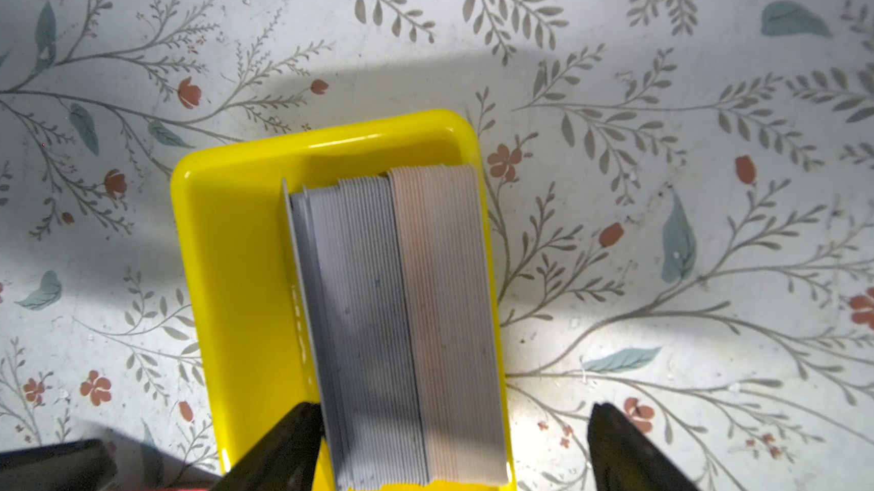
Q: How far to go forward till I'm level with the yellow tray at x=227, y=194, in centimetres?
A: 3.5 cm
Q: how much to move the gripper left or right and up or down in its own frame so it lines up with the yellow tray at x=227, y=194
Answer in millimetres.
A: 72 mm to the left / 50 mm up
